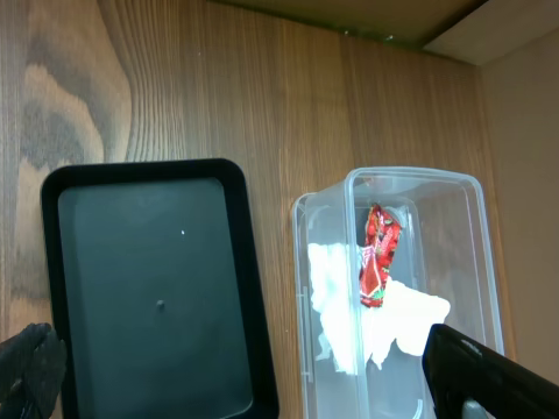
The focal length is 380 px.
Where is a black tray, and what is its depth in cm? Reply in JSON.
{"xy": [156, 289], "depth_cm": 37.3}
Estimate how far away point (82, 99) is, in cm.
37.5
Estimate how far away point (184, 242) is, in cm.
39.1
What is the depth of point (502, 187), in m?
0.567
